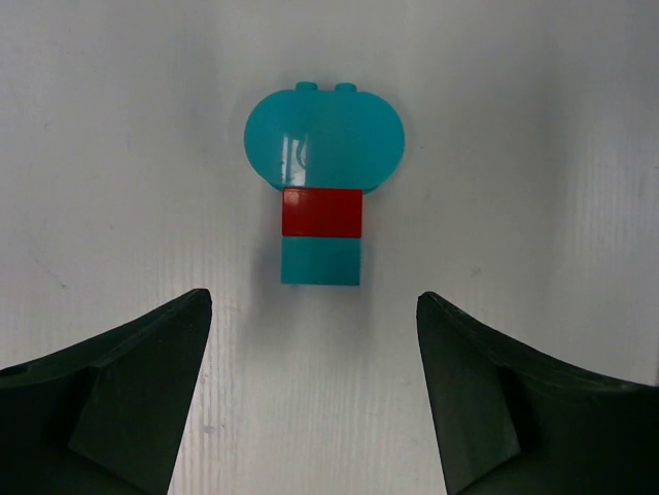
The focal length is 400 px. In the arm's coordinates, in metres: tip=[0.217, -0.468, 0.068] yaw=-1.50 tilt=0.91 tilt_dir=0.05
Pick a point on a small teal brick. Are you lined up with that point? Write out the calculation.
Small teal brick: at (312, 260)
Going straight down, the gripper lands at: (311, 292)
Gap right in the image ≈ 0.000 m
Gap up in the image ≈ 0.014 m
Image right, in the arm's axes = (cos(yaw), sin(yaw)) = (cos(-1.50), sin(-1.50)) = (0.071, -0.997)
Image up, in the arm's axes = (-sin(yaw), cos(yaw)) = (0.997, 0.071)
Move = gap right × image right + gap up × image up = 0.000 × (0.071, -0.997) + 0.014 × (0.997, 0.071) = (0.014, 0.001) m
Target = tip + move = (0.217, -0.468) + (0.014, 0.001) = (0.231, -0.467) m
Length of the move = √(0.014² + 0.001²) = 0.014 m
Lined up (within 0.02 m)? 0.014 < 0.02, so yes
